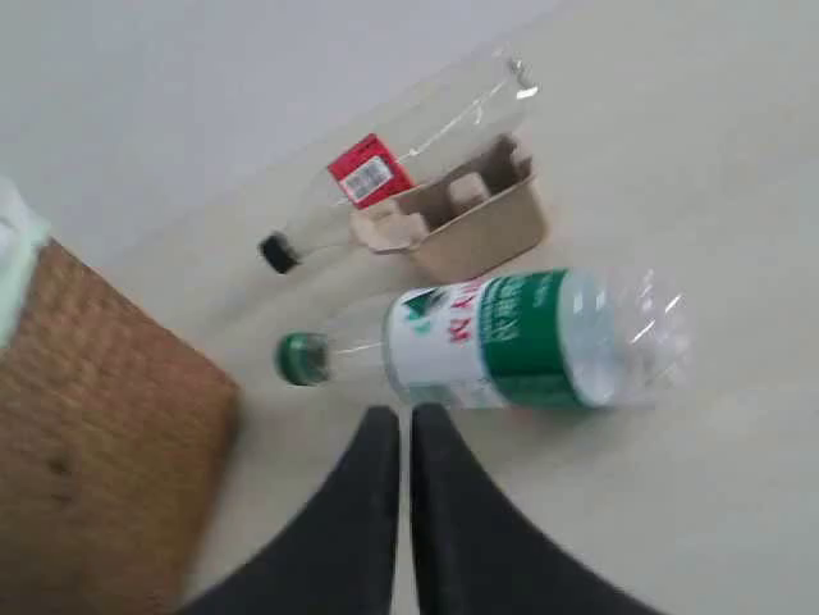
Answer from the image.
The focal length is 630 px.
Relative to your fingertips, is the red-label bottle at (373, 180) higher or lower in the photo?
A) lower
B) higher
B
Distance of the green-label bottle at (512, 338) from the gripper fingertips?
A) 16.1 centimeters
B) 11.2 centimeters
A
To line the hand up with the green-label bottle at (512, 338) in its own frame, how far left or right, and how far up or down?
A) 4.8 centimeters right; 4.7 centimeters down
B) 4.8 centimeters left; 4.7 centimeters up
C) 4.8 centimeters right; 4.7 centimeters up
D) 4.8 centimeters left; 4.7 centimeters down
A
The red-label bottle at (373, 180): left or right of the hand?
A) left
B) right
A
